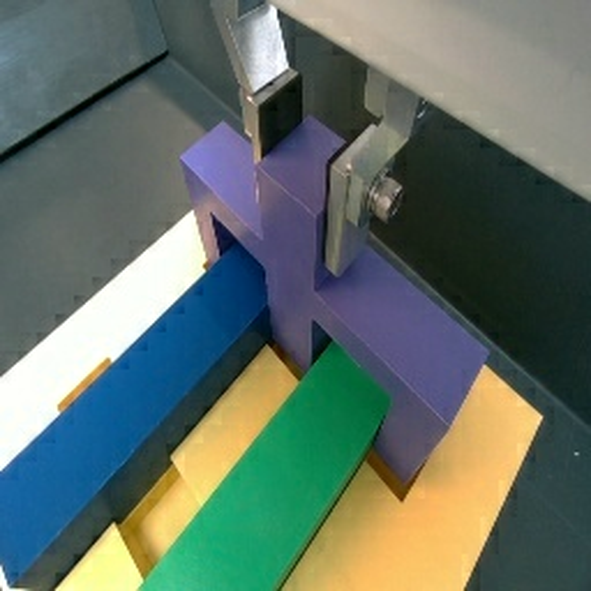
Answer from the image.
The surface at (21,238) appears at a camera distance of 12.5 inches.
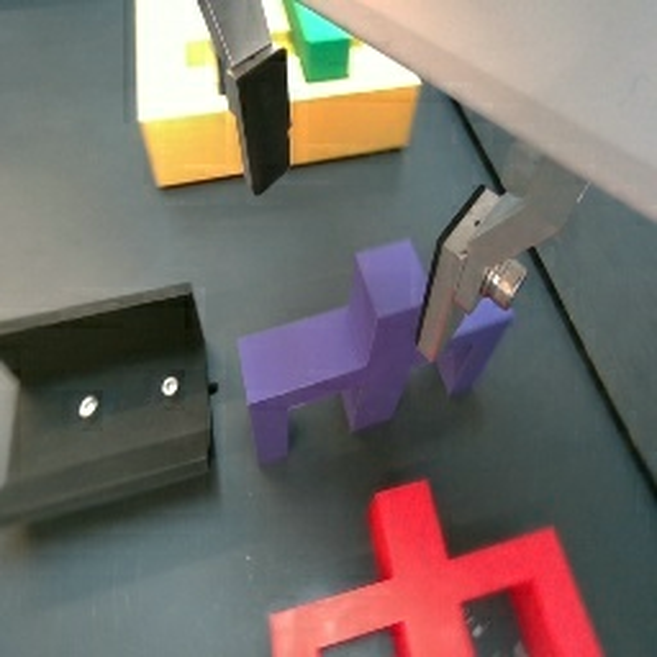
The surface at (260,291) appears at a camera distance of 12.1 inches.
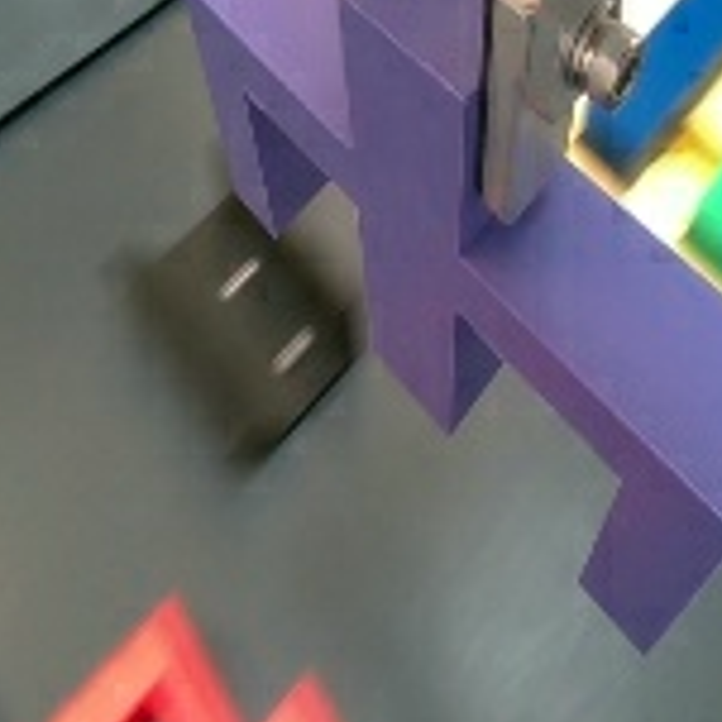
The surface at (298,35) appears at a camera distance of 7.0 inches.
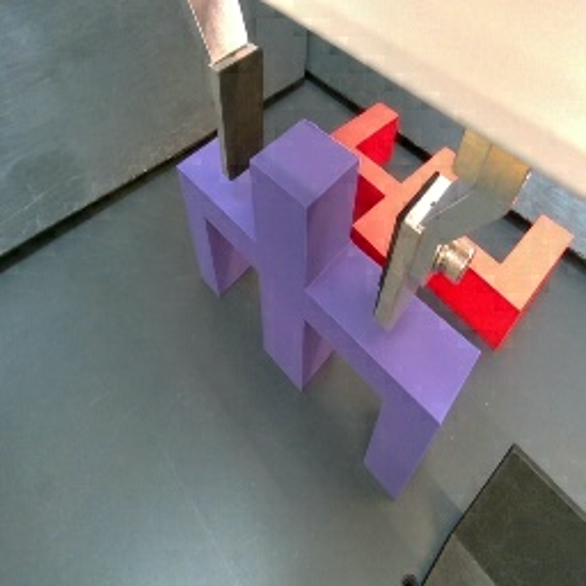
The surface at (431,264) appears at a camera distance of 4.0 inches.
